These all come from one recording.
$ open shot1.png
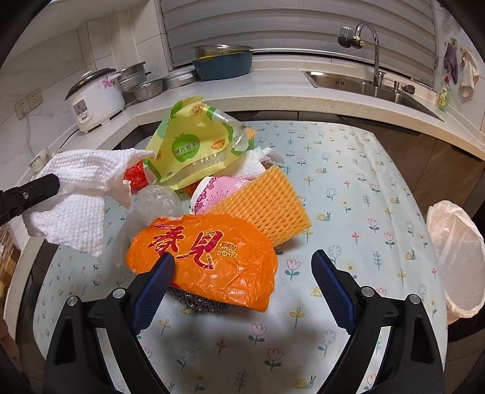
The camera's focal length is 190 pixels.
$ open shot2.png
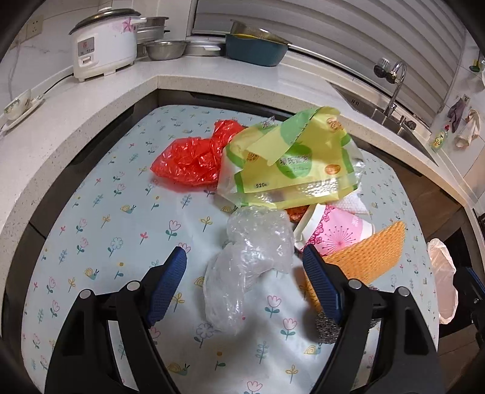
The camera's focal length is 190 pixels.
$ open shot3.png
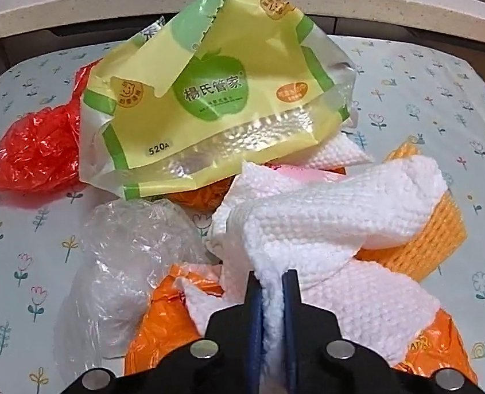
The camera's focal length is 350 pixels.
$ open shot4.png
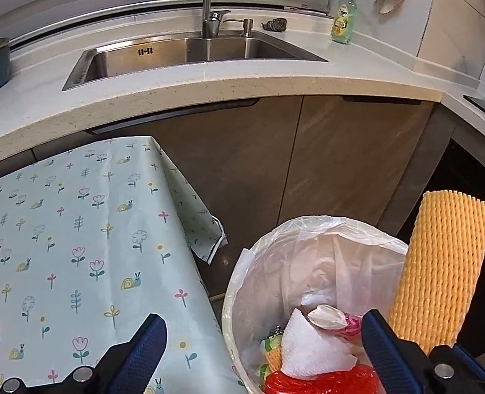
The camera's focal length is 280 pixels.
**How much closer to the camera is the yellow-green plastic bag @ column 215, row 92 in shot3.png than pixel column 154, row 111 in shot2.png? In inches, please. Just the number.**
7.2

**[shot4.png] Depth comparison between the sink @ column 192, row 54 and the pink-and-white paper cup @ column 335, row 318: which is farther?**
sink

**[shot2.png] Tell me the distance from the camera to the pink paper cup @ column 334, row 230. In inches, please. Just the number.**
7.5

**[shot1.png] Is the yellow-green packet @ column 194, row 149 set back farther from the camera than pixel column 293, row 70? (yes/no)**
no

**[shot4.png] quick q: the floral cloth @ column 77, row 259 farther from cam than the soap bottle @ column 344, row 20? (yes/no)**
no

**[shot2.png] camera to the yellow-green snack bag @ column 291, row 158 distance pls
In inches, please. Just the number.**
8.1

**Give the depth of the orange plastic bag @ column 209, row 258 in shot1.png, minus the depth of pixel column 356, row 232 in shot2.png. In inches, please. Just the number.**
-2.4

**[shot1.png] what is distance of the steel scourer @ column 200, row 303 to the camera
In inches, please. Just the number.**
6.1

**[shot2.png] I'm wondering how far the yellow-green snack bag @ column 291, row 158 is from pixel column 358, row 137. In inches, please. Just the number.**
13.9

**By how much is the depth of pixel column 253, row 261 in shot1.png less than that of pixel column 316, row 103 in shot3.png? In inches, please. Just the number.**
3.6

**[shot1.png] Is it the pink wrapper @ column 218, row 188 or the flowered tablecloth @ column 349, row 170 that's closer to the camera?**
pink wrapper

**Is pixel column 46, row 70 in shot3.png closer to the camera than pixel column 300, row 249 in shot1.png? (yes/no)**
no

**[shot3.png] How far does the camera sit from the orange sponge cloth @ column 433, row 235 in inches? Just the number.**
6.4

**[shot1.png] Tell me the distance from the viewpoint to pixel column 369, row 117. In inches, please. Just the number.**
14.9

